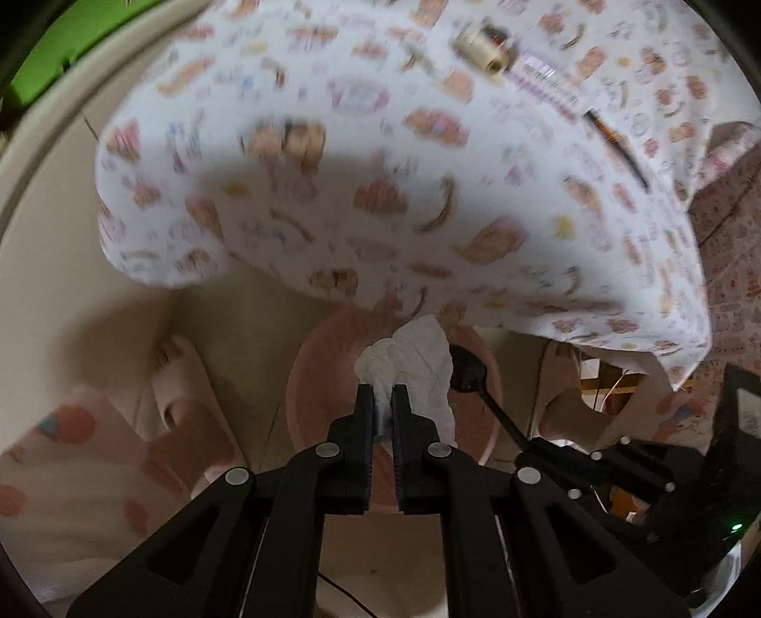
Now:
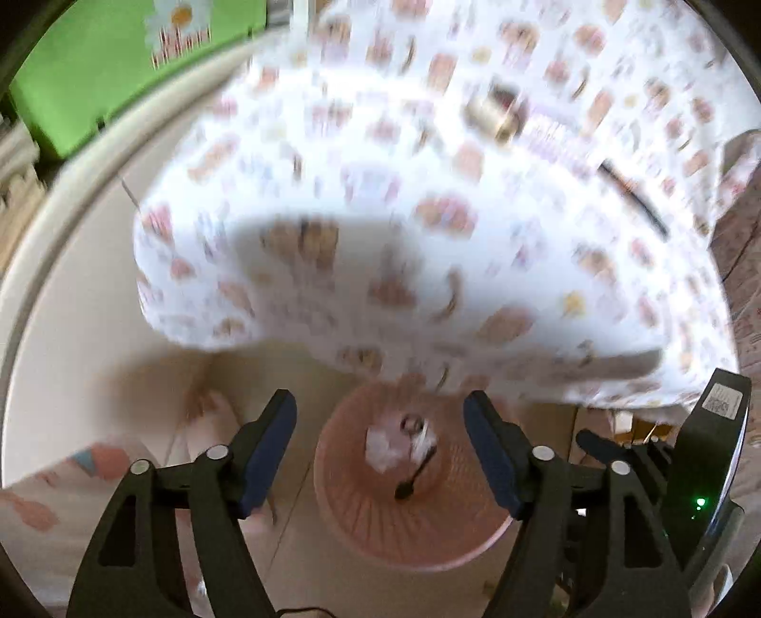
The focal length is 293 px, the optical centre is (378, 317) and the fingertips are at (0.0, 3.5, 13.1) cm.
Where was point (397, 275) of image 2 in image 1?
[390, 174]
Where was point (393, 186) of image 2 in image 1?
[382, 97]
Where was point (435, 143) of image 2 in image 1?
[424, 66]
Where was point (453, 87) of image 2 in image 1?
[442, 22]
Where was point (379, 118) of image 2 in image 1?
[366, 40]
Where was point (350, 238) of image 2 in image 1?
[338, 139]
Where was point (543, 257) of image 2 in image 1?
[534, 178]
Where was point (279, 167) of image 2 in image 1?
[261, 77]
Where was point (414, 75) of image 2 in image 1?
[404, 7]
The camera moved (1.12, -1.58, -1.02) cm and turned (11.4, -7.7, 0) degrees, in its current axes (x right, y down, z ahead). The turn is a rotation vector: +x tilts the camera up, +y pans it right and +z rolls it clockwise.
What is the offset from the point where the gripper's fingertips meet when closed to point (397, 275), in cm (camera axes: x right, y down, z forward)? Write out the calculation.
Same point in image 1: (390, 174)
Lens distortion: too large to triangulate
Estimated depth: about 12.5 cm
Right of the camera = (x - centre x) * depth / focal length = (397 - 378) * 12.5 / 293 = 0.8 cm
Down from the camera = (y - centre y) * depth / focal length = (275 - 317) * 12.5 / 293 = -1.8 cm
Offset = (right, down, depth) - fingertips = (0.8, -1.8, 12.5) - (0.0, 3.5, 13.1) = (0.8, -5.3, -0.6) cm
Between the fingers? no
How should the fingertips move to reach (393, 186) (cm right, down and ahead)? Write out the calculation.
Same point in image 1: (382, 97)
Lens distortion: large, but it has little effect on this depth
Corrected for the turn = (382, 97) rotated by (-11.4, 7.7, 0) degrees = (419, 176)
Disparity in x = 419 - 393 = 26 px
Pixels from centre = 419 - 378 = 41 px
Depth = (focal length * move right - pixels from centre * move ahead) / disparity = (293 * 1.12 - 41 * (-1.02)) / 26 = (328.16 - (-41.82)) / 26 = 369.98 / 26 = 14.2 cm
Right of the camera: about 0.7 cm
Down from the camera: about -6.8 cm
Offset = (right, down, depth) - fingertips = (0.7, -6.8, 14.2) - (0.0, 3.5, 13.1) = (0.7, -10.3, 1.1) cm
Between the fingers? no
